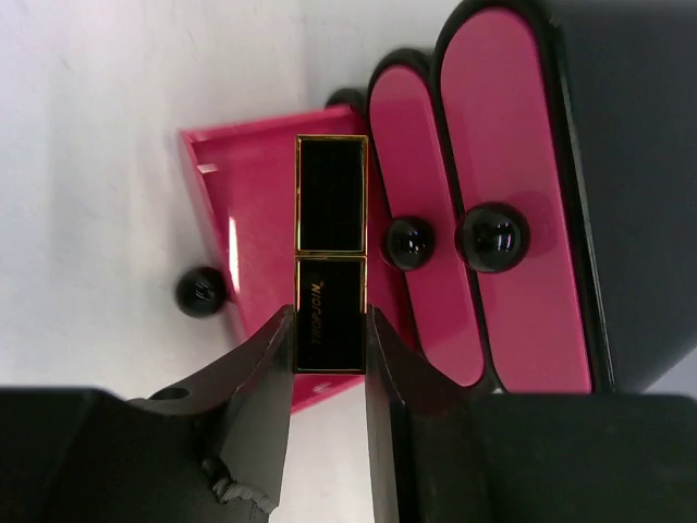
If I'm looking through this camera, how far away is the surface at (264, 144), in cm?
about 26.4 cm
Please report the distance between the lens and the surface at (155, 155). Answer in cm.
about 24.9 cm
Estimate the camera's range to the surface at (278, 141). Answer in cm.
about 26.8 cm
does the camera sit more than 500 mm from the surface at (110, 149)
no
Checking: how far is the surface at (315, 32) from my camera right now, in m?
about 0.299 m
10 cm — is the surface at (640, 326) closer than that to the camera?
no
